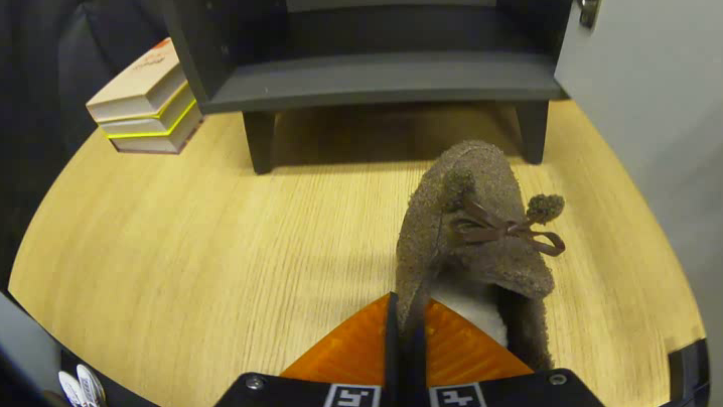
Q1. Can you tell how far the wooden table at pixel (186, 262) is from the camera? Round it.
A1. I'd say 33 centimeters.

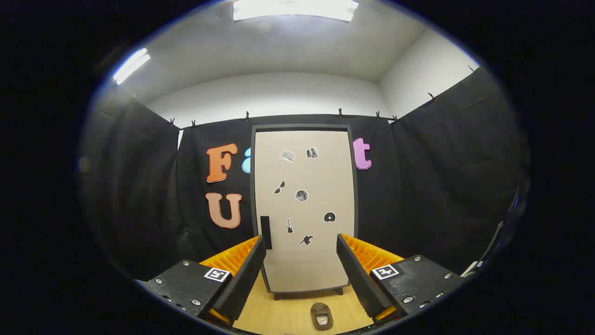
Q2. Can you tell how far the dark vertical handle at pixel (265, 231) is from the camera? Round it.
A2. I'd say 49 centimeters.

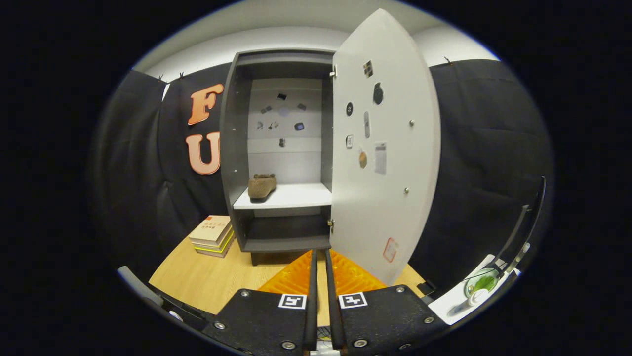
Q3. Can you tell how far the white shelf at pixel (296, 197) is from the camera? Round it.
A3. I'd say 58 centimeters.

